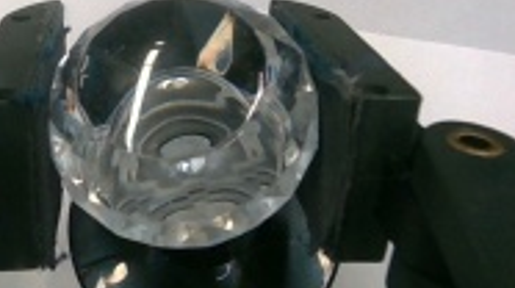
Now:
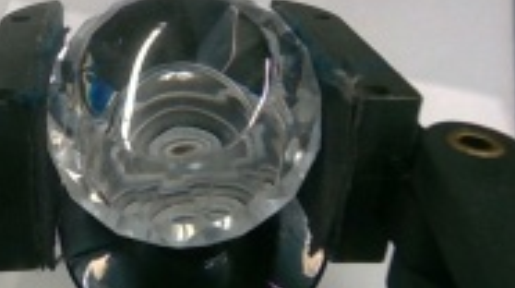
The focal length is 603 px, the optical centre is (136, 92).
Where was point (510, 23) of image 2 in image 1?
out of view
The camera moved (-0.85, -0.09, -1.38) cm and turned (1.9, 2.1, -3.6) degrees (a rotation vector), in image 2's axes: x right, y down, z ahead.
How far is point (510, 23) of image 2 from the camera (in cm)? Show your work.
In image 1: out of view, so can't triangulate
Estimated depth ≈ 17.2 cm
